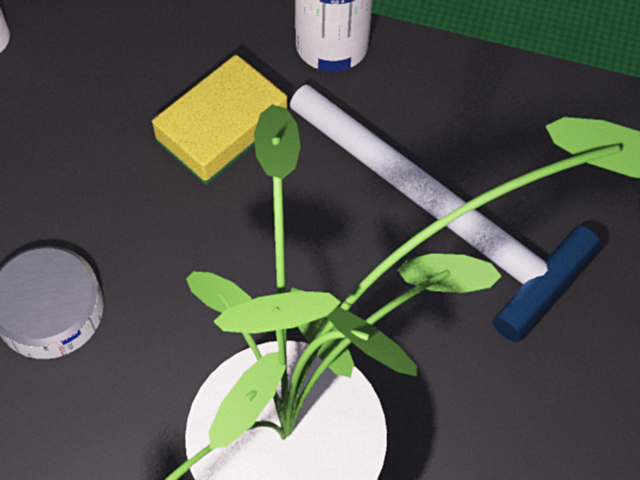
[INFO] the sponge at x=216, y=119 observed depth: 904mm
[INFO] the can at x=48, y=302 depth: 822mm
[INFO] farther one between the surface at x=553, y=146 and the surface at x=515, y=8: The surface at x=515, y=8
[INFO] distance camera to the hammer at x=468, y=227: 872mm
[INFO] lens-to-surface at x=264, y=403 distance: 567mm
